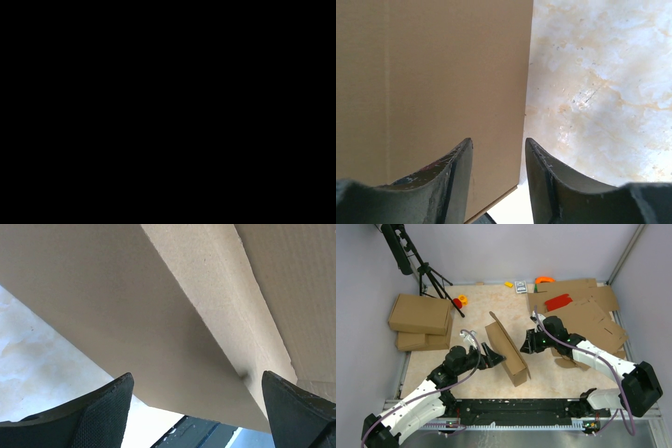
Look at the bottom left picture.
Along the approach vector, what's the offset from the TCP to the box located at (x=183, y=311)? Approximately 0.7cm
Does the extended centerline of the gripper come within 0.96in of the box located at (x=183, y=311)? No
